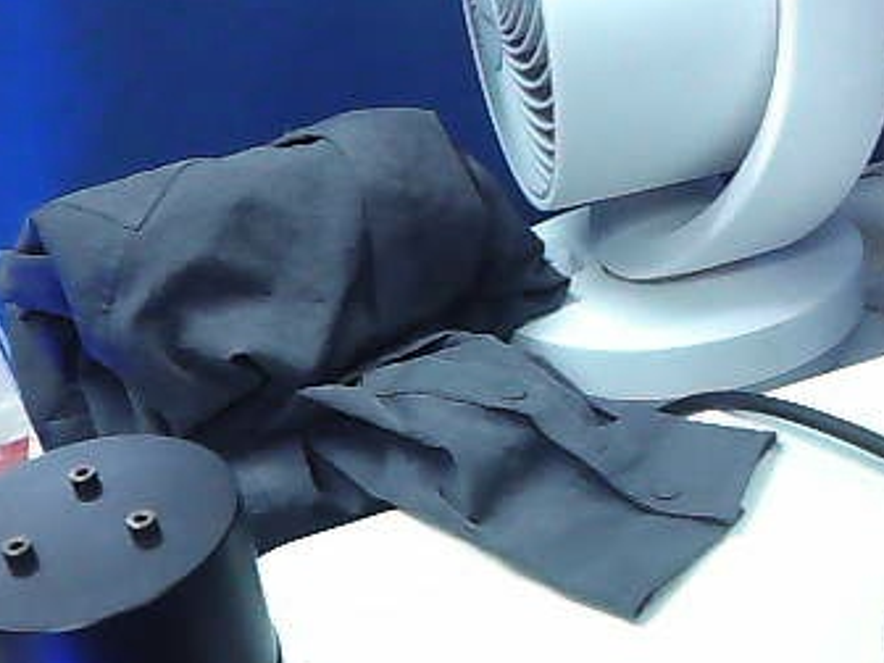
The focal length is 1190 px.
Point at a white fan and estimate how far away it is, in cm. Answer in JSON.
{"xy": [685, 1], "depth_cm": 48.3}
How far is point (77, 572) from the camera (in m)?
0.21
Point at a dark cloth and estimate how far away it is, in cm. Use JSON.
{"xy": [298, 306], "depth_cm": 52.6}
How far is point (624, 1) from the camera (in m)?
0.48
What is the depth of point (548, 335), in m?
0.60
